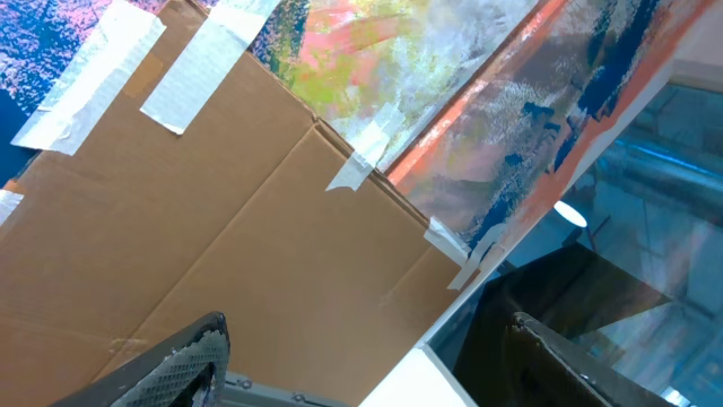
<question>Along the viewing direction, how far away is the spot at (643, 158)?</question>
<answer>236.7 centimetres</answer>
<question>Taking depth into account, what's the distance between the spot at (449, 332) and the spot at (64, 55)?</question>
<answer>92.7 centimetres</answer>
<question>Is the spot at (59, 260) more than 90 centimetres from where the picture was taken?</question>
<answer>no</answer>
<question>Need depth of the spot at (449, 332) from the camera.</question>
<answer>95.7 centimetres</answer>
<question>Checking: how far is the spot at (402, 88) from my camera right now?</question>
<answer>54.2 centimetres</answer>
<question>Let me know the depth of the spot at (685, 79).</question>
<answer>86.8 centimetres</answer>
